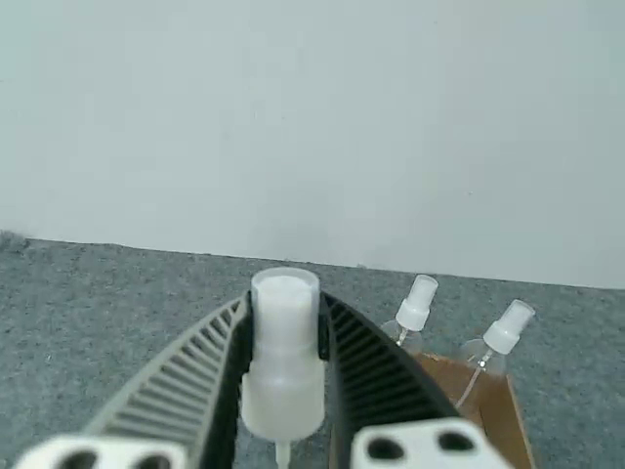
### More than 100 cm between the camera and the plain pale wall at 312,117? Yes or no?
no

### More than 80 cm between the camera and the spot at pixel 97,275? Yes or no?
no

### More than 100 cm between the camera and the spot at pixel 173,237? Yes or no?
no

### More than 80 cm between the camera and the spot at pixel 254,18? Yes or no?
no

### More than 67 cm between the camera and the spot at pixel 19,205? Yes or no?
no

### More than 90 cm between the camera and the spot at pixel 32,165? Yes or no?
no

